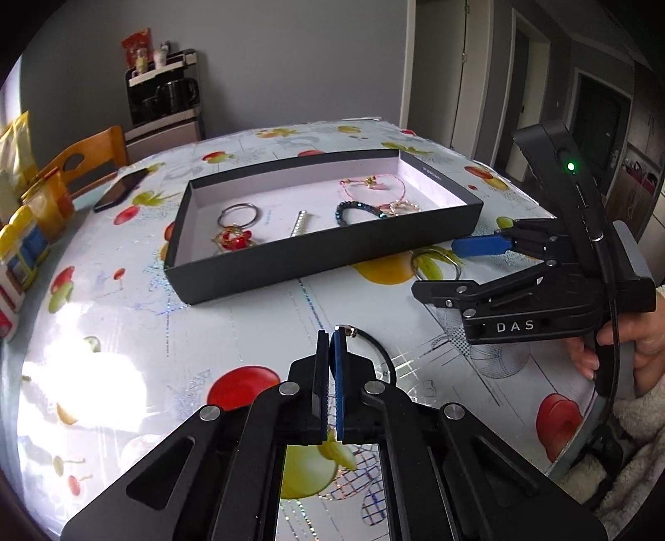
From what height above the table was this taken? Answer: ~147 mm
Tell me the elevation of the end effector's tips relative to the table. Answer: ~29 mm
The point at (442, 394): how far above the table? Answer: ~0 mm
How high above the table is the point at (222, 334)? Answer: ~0 mm
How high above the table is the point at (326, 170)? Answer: ~17 mm
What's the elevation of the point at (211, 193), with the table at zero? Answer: ~16 mm
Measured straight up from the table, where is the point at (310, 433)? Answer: ~67 mm
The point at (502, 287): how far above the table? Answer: ~55 mm
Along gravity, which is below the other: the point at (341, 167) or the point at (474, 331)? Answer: The point at (341, 167)
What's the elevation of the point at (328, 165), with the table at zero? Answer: ~24 mm
